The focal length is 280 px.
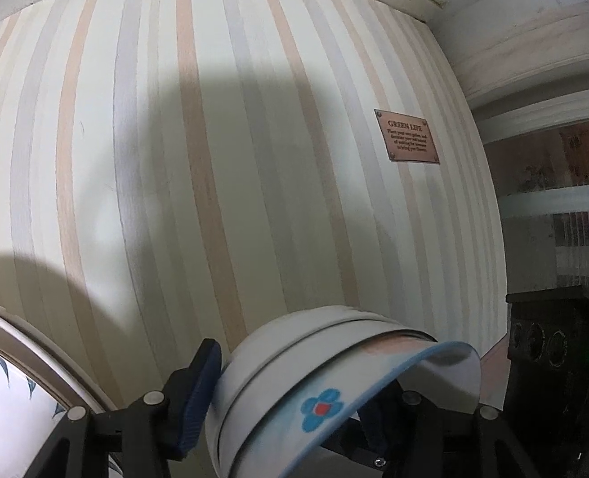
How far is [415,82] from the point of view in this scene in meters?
0.246

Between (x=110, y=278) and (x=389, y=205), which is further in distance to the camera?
(x=389, y=205)

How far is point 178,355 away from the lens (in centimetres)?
13.9

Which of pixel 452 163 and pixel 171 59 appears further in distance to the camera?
pixel 452 163

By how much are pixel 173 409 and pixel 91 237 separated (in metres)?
0.112

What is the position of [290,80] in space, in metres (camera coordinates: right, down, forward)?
(-0.001, -0.121, 0.184)

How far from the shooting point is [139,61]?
140 mm

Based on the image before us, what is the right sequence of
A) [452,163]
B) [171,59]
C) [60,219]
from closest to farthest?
[60,219]
[171,59]
[452,163]

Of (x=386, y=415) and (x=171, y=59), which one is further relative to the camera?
(x=171, y=59)

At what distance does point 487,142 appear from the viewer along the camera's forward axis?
1.165 feet

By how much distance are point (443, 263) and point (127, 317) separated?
260 mm

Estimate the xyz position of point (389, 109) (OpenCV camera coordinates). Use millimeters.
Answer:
(86, -120, 222)

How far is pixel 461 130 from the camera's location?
0.274 metres

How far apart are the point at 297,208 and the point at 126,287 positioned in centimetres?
11.5

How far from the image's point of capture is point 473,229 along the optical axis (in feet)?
0.863

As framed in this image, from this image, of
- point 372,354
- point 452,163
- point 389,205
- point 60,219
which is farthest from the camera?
point 452,163

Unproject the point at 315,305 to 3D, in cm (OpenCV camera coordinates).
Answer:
(1.4, 4.4, 17.7)

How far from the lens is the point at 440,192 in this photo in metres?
0.240

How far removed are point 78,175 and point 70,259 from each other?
0.164 ft

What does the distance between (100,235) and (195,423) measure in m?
0.116

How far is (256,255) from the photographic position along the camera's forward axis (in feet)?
0.537

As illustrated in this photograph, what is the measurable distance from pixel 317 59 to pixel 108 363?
0.268 meters

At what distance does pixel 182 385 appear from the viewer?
2.98 inches
